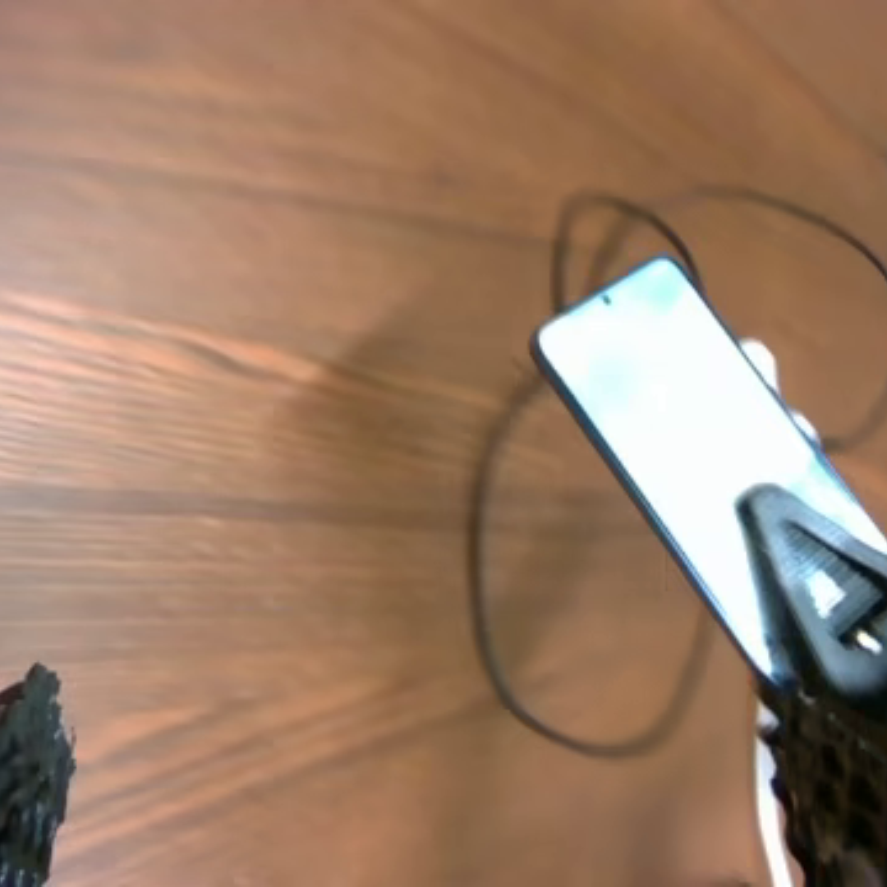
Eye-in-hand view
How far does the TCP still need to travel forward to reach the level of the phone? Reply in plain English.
Roughly 20.5 centimeters ahead of the tips.

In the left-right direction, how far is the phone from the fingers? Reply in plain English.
It comes to 10.0 centimeters right.

